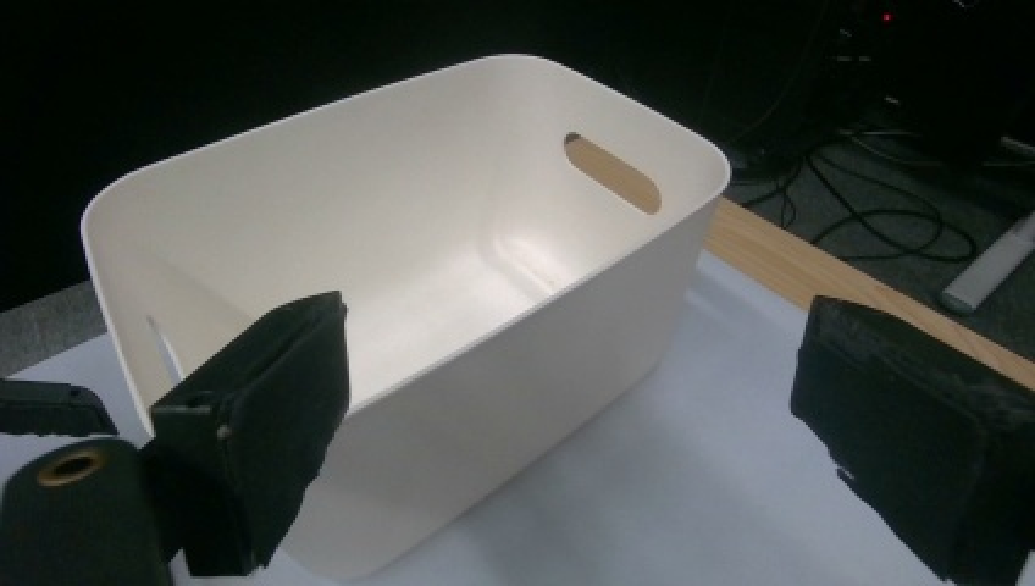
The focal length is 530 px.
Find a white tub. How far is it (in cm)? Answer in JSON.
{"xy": [408, 198], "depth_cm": 35.4}
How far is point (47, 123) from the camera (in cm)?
94.4
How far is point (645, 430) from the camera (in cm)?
31.4
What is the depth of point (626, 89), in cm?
148.4
